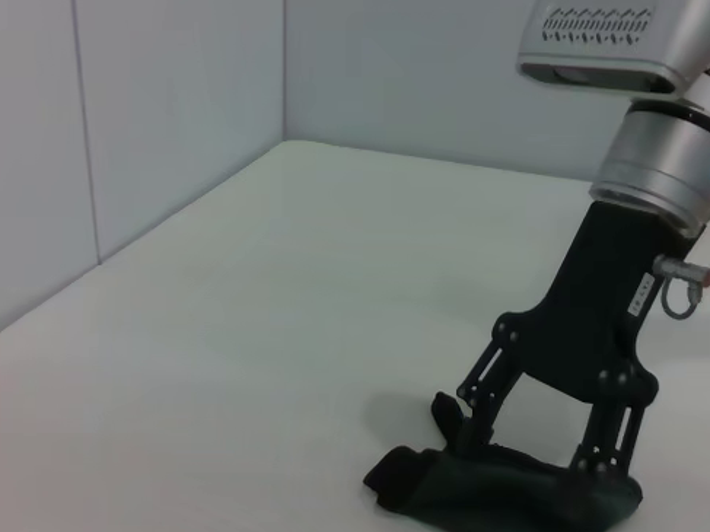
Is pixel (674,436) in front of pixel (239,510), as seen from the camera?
no
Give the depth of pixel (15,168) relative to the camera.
61.8 cm
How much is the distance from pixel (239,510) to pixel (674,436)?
27.5 cm
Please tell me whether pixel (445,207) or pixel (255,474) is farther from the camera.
pixel (445,207)
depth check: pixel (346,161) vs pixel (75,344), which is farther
pixel (346,161)
